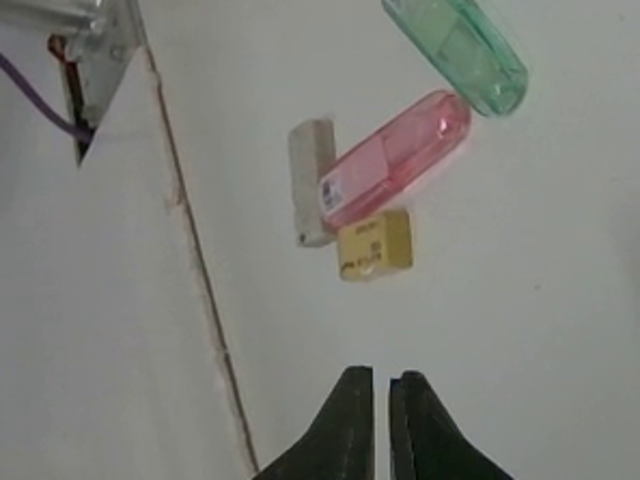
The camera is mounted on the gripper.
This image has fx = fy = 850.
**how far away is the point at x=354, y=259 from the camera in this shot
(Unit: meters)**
~0.339m.

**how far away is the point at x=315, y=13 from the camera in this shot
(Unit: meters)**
~0.397m.

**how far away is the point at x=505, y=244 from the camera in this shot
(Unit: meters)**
~0.285m.

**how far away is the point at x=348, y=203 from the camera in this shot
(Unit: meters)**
~0.345m.

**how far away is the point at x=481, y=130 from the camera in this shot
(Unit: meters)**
~0.298m.

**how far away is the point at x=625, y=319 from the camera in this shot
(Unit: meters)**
~0.242m.

